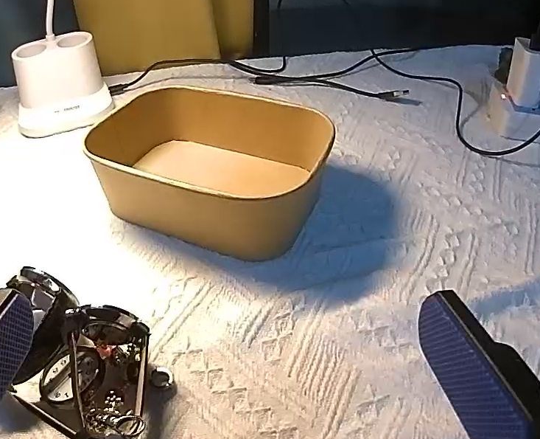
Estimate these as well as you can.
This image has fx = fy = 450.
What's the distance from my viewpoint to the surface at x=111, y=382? Approximately 20.5cm.
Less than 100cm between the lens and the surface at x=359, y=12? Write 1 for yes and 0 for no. 1
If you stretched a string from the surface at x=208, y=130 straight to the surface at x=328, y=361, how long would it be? Approximately 21.5cm.
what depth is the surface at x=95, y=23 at Approximately 46.5cm.
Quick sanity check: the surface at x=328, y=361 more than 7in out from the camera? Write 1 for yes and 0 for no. 1
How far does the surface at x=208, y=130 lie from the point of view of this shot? Approximately 36.4cm.
